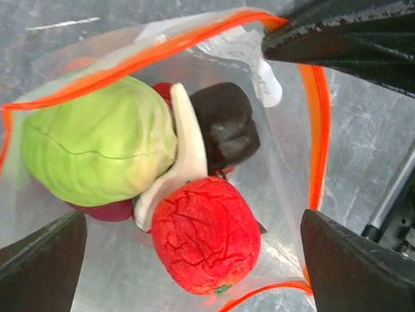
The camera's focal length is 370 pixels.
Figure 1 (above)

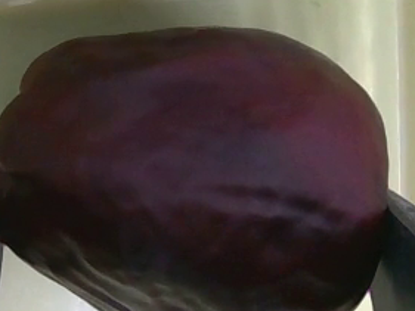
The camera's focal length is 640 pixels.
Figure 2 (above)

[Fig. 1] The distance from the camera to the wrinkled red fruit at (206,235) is 20cm.
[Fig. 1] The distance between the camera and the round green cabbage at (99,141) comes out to 20cm.
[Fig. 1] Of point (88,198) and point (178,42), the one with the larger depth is point (88,198).
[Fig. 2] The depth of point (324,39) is 19cm.
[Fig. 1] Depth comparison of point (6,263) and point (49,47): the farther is point (49,47).
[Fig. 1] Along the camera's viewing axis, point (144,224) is 24cm out.
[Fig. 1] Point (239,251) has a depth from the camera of 20cm.
